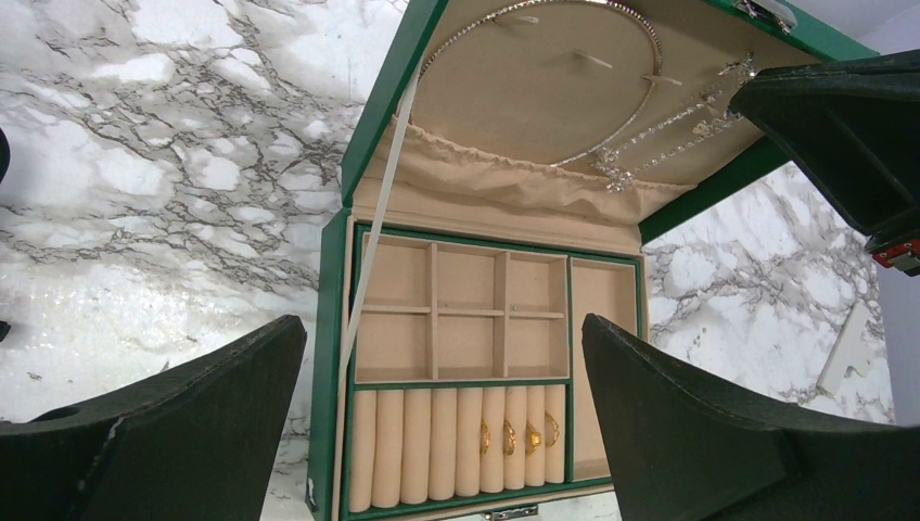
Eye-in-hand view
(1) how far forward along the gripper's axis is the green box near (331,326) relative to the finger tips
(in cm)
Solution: 5.9
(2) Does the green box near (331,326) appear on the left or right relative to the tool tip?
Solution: left
